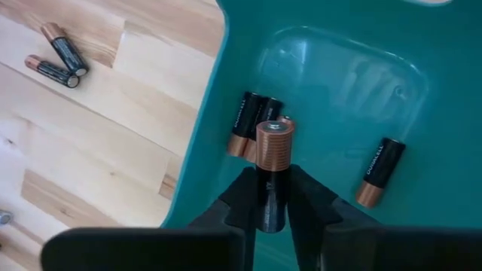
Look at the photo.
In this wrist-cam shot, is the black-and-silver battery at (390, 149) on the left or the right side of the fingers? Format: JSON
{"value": "right"}
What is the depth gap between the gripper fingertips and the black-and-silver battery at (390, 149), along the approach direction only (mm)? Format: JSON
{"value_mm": 49}
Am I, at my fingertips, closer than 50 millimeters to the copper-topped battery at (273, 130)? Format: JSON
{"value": true}
